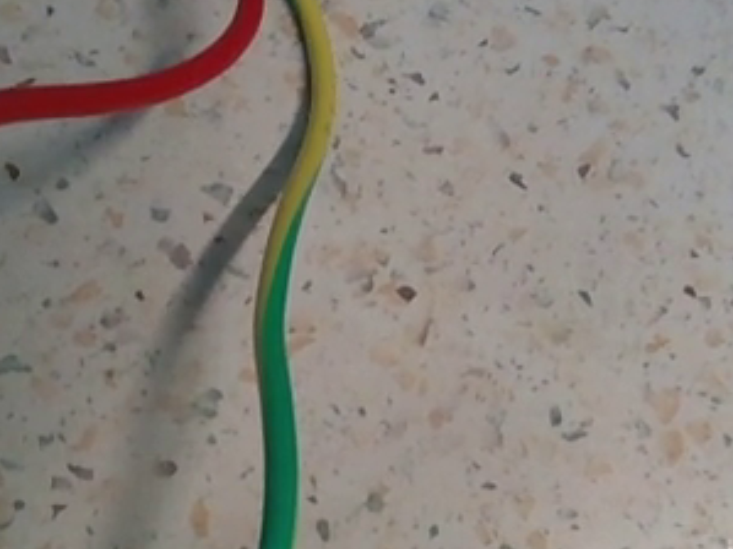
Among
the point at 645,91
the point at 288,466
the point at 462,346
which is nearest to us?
the point at 288,466

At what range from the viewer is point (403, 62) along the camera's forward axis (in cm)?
12.9

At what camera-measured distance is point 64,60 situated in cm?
11.9

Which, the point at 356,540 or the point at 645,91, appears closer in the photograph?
the point at 356,540

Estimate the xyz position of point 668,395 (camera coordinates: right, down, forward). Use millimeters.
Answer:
(35, 14, 116)

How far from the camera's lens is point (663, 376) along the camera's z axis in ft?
0.38

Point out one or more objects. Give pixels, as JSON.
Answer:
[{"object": "yellow-green cable", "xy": [285, 378]}]

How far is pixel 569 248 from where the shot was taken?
122mm

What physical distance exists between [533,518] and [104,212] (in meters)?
0.06

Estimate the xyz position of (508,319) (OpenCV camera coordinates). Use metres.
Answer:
(0.016, 0.006, 0.116)

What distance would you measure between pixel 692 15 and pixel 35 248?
0.309 feet

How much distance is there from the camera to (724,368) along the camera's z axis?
0.390 ft

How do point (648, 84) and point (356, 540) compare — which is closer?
point (356, 540)

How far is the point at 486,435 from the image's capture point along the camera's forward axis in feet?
0.36

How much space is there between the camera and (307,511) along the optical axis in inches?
4.01

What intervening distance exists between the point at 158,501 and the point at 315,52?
6.1 centimetres

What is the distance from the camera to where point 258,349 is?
0.10 meters
